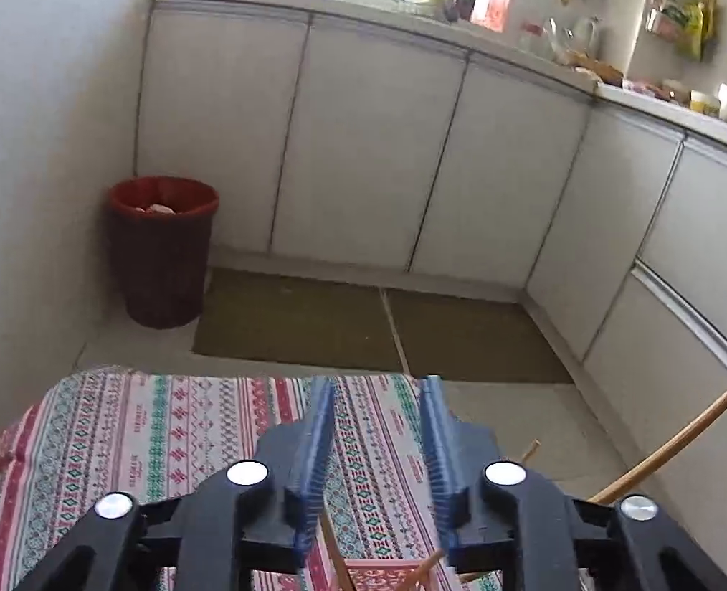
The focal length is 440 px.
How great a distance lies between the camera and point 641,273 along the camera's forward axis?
878 mm

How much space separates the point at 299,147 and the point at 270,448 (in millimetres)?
1068

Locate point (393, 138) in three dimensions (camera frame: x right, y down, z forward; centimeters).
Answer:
(7.6, -40.2, 108.1)

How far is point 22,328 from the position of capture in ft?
1.868

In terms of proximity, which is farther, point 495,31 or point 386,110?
point 495,31

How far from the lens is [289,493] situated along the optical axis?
0.076 meters

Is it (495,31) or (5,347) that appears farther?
(495,31)

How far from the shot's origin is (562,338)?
3.954ft

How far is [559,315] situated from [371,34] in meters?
0.915

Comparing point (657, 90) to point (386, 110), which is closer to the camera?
point (386, 110)

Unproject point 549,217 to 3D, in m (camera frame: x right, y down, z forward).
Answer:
(0.568, -0.236, 1.253)

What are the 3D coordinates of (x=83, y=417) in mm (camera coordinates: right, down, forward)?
(-326, 143, 426)

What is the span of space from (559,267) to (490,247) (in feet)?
0.718

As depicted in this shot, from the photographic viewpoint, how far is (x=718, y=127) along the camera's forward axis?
0.621 metres

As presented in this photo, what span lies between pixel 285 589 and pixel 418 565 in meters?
0.136

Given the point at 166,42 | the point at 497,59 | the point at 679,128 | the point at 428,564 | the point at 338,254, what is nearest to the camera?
the point at 428,564

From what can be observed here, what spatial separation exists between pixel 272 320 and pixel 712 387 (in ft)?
3.351

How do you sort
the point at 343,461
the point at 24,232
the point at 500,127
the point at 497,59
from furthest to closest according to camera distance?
the point at 500,127
the point at 497,59
the point at 24,232
the point at 343,461

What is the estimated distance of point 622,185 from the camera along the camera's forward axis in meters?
0.950

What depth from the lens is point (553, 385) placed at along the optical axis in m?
1.108

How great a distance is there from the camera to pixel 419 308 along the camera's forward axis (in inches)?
51.54

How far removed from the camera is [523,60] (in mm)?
980

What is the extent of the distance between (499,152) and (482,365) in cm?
58.1
